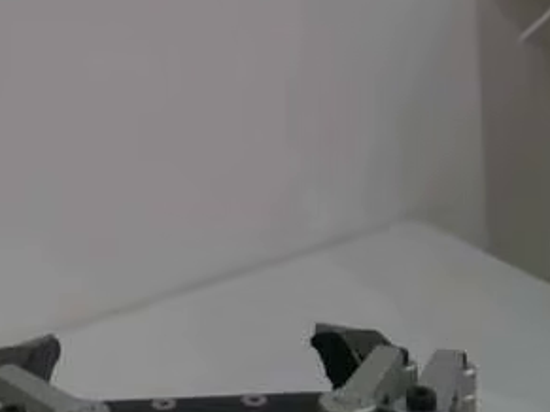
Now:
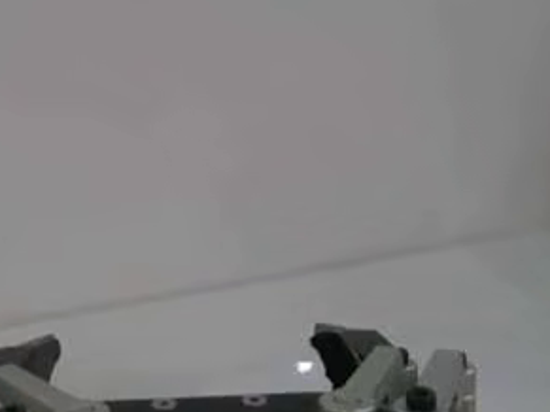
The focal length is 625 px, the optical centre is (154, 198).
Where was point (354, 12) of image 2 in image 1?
[190, 19]
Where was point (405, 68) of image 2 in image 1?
[248, 75]
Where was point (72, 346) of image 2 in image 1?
out of view
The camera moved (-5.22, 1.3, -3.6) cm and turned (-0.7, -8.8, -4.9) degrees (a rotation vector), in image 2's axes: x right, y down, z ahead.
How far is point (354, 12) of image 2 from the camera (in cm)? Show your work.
Match in image 1: (190, 19)
Lens distortion: small
Without the rotation = (190, 19) rotated by (0.7, 8.8, 4.9) degrees = (304, 14)
Shift in x = 304 - 354 = -50 px
Pixels from centre = 304 - 154 = 150 px
Depth = (focal length × move right - pixels from centre × move ahead) / shift = (625 × (-5.22) - 150 × (-3.6)) / (-50) = (-3262.5 - (-540)) / (-50) = -2722.5 / (-50) = 54.5 cm
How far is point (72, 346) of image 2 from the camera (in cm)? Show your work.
Match in image 1: out of view, so can't triangulate
Estimated depth ≈ 57.8 cm
